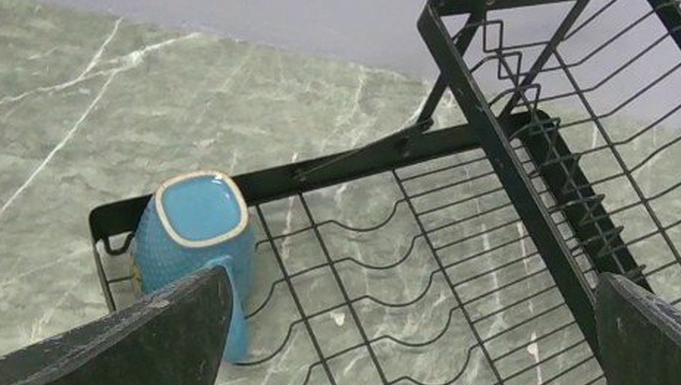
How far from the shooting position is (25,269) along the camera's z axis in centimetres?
49.0

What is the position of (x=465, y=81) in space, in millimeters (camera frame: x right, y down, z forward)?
(69, -60, 340)

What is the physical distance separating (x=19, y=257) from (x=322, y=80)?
0.301 metres

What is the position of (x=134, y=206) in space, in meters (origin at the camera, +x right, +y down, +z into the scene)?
(-0.139, 0.010, 0.461)

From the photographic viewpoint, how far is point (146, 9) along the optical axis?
2.012 feet

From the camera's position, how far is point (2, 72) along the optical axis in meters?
0.564

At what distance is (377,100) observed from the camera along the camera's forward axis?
2.101 ft

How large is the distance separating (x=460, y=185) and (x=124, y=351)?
0.530 metres

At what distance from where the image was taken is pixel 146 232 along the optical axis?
40.7 cm

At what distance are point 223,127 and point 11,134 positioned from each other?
6.34 inches

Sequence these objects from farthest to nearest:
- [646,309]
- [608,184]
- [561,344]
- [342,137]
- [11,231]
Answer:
[608,184] → [342,137] → [561,344] → [11,231] → [646,309]

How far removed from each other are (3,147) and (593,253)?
505mm

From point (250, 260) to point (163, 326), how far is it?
31.3 centimetres

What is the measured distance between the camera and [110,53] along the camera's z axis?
1.959ft

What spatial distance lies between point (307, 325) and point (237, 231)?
0.407ft

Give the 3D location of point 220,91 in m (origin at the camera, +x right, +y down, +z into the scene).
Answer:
(-0.106, -0.091, 0.604)

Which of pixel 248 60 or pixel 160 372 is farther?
pixel 248 60

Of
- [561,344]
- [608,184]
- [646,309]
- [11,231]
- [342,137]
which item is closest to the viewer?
[646,309]

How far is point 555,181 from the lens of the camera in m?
0.594

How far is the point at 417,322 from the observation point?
0.533 meters

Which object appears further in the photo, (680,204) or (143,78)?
(680,204)

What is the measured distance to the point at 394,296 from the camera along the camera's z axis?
54.0 cm

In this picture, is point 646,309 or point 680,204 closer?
point 646,309
